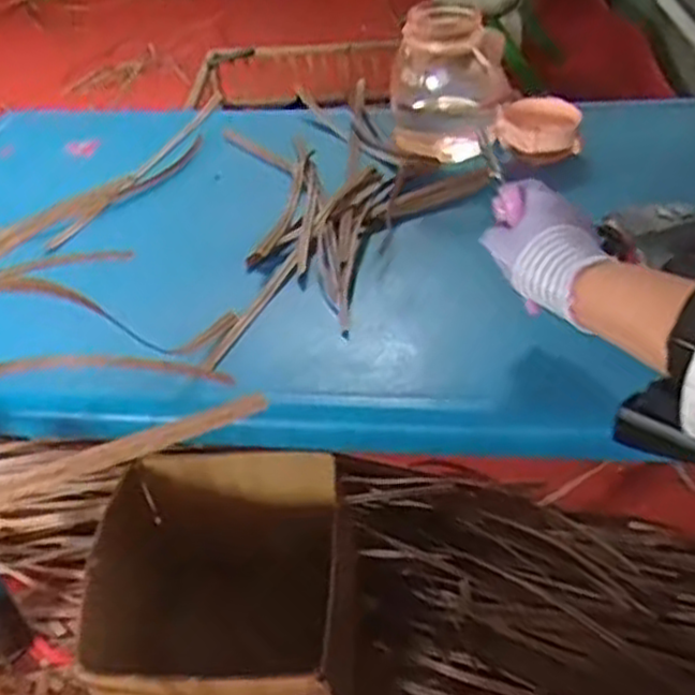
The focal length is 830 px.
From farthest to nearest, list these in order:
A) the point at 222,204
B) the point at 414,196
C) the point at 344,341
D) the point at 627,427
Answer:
the point at 222,204 → the point at 414,196 → the point at 344,341 → the point at 627,427

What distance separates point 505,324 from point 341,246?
0.609ft

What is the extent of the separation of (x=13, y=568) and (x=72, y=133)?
543 millimetres

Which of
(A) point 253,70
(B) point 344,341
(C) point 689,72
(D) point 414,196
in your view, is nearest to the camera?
(B) point 344,341

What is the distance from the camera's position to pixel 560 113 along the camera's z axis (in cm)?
79.0

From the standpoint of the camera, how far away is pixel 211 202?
2.961 ft

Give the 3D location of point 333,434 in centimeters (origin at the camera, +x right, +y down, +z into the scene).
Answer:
(-1.1, 6.6, 62.3)

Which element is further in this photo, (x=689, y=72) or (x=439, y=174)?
(x=689, y=72)

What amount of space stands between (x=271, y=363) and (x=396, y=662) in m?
0.427

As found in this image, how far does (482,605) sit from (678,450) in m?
0.518

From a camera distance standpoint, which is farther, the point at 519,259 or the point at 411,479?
the point at 411,479

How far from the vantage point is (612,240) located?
0.629 meters

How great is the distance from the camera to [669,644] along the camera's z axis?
0.863 metres

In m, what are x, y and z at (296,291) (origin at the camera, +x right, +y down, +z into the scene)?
(-0.044, -0.049, 0.720)

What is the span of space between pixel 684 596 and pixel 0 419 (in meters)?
0.713

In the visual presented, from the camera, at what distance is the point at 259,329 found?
0.688m

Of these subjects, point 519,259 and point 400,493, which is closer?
point 519,259

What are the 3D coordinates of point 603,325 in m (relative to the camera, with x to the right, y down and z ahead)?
(0.156, -0.013, 0.500)

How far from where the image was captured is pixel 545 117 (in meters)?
0.800

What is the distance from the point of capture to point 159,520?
925 mm

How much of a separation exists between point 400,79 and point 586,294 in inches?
17.16

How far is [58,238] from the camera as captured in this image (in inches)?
32.25

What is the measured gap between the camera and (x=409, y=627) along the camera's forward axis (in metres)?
0.920
